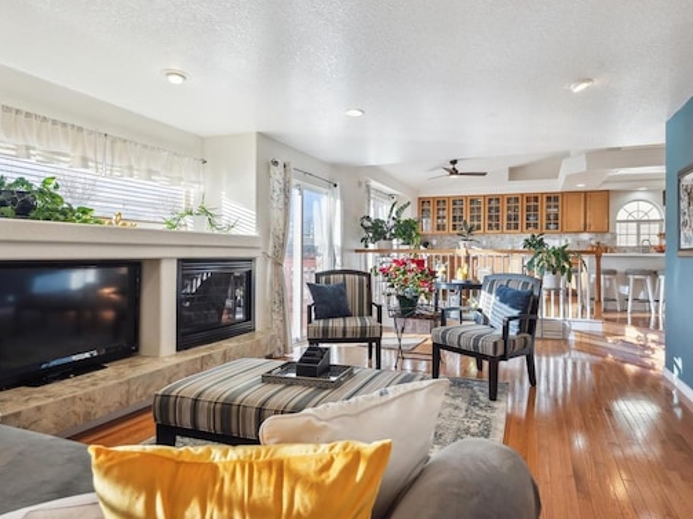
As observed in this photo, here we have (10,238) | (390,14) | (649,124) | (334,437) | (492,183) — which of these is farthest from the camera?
(492,183)

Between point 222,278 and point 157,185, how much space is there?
3.52ft

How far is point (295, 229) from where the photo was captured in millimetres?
5323

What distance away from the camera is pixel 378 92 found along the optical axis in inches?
127

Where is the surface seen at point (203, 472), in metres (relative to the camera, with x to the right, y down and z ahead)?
(-0.23, 0.35, 0.72)

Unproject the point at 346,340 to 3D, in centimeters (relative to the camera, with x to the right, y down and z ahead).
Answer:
(1, 75, 394)

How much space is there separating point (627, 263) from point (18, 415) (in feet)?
25.8

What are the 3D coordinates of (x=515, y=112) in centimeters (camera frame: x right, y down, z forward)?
(149, -129, 355)

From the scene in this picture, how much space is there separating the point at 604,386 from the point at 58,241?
13.7 ft

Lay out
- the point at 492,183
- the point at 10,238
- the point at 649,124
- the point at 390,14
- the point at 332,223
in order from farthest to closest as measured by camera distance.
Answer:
the point at 492,183 → the point at 332,223 → the point at 649,124 → the point at 10,238 → the point at 390,14

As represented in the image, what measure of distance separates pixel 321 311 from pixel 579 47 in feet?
10.0

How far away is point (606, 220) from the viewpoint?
8.14 meters

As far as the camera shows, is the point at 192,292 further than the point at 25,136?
Yes

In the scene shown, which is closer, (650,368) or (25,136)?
(25,136)

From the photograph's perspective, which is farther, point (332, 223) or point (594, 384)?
point (332, 223)

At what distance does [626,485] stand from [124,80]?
13.1 ft

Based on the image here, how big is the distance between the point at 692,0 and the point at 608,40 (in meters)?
0.43

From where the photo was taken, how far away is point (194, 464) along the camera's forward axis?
0.73 m

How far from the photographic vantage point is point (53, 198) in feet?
9.39

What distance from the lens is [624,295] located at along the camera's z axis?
698cm

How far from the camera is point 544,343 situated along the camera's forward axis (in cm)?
497

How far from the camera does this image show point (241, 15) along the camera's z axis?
2251 millimetres

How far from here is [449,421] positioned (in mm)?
2728
